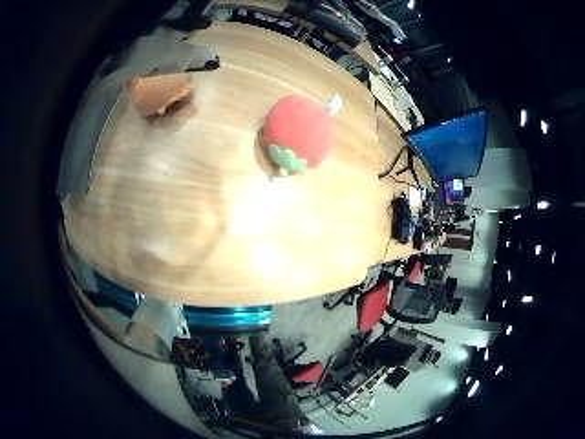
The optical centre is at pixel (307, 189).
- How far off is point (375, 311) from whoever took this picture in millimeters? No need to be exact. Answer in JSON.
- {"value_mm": 927}
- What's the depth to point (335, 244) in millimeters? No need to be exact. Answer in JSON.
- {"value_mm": 322}
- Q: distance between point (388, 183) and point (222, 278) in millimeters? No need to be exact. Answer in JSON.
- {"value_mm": 654}
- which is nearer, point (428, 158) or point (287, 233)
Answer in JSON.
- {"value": "point (287, 233)"}
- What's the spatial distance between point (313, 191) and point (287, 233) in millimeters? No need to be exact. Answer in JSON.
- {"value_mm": 102}
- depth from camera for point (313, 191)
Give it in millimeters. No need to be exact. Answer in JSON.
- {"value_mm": 293}
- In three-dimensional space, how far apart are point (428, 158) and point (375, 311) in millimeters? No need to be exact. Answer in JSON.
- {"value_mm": 1279}
